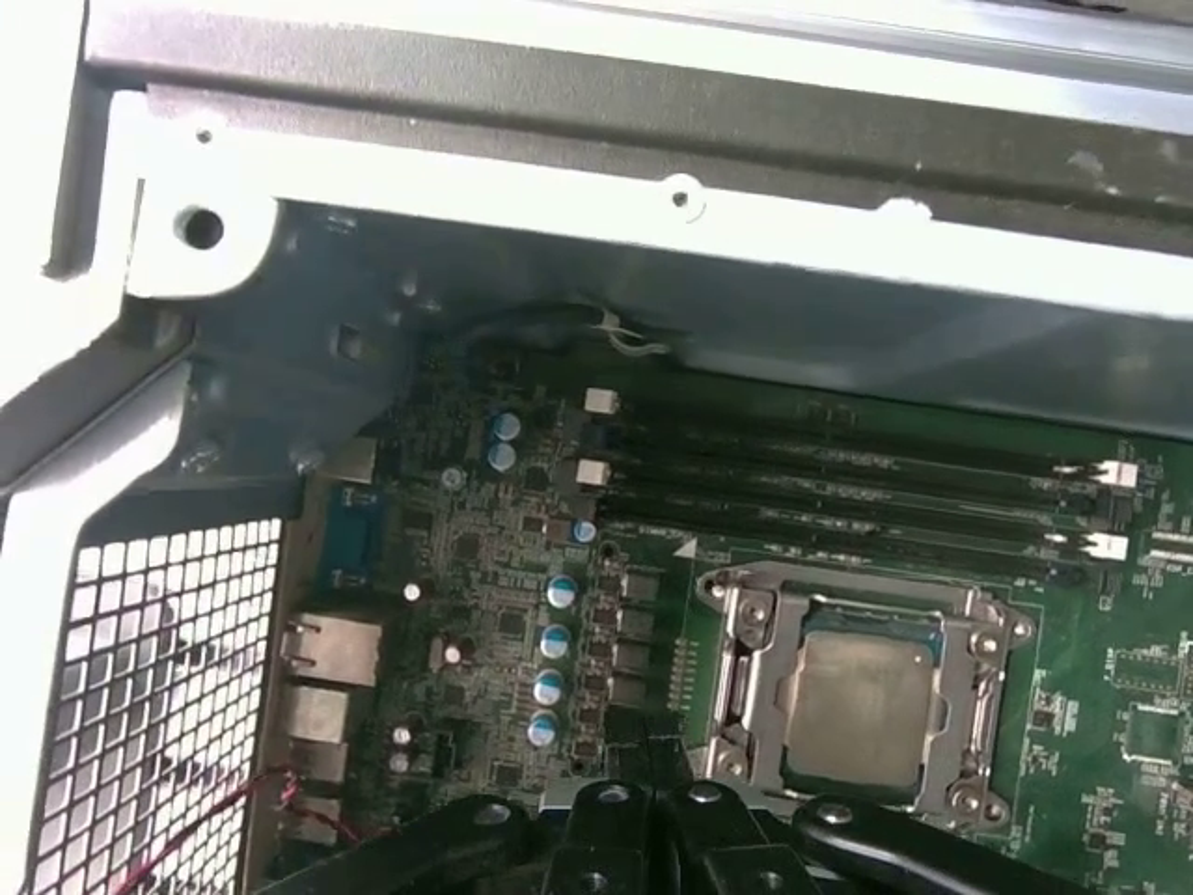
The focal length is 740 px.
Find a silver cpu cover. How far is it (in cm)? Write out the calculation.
Position in the image: (860, 685)
Endpoints: (720, 674), (997, 710)
Size in pixels = √((997 − 720)² + (710 − 674)²) = 279 px
True size ≈ 8.2 cm
Depth = focal length × true size / size in pixels = 740 × 8.2 / 279 = 21.7 cm
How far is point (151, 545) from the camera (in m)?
0.135
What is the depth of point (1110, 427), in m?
0.216
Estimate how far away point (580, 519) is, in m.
0.215
